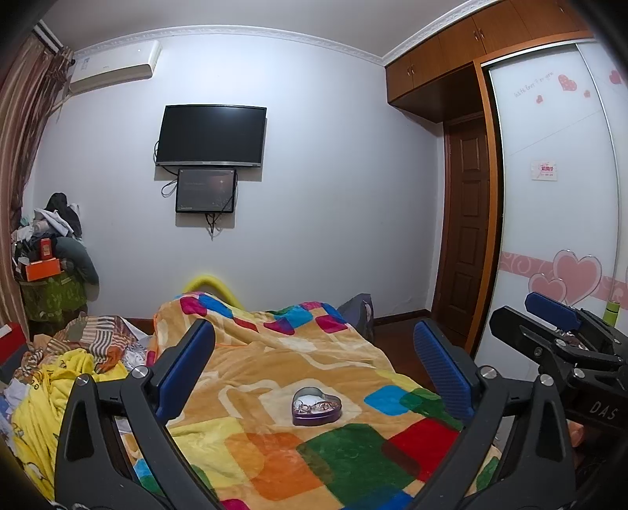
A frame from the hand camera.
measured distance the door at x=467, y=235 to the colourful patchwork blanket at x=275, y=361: 1967 millimeters
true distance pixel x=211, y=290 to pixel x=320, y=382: 1250 millimeters
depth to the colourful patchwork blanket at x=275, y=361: 554 millimeters
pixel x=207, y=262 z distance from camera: 1531 millimeters
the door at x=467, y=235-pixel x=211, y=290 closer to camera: Pixel x=211, y=290
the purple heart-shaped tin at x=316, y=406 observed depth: 412 millimeters
